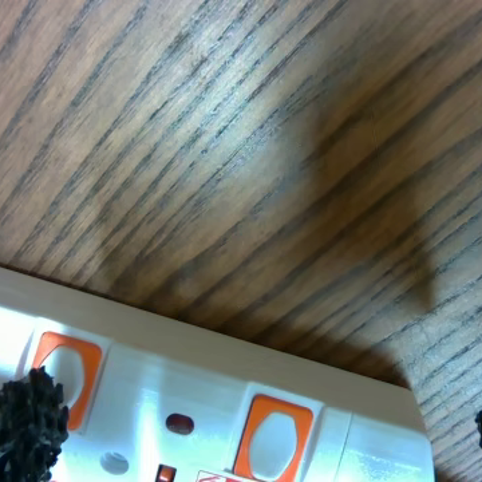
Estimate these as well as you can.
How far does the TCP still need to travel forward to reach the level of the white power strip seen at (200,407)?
0.6 cm.
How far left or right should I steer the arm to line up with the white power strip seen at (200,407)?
Left by 1.9 cm.
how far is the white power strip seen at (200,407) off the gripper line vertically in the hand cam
Down by 0.9 cm.
